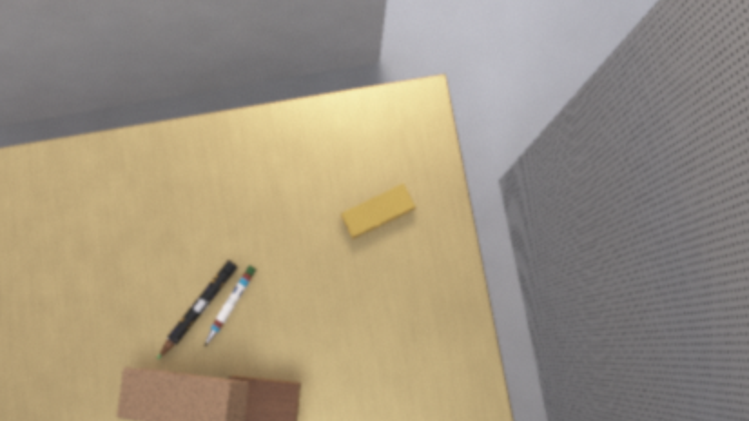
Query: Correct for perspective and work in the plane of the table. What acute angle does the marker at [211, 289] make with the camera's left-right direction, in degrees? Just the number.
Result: 53
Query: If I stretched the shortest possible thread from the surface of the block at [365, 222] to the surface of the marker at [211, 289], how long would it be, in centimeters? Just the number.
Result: 12.2
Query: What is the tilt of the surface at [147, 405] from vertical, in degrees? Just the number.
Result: 68
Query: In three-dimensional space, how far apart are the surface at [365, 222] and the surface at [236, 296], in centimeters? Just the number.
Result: 15.5
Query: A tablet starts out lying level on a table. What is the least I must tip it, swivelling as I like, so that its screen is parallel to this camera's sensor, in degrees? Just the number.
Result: 11
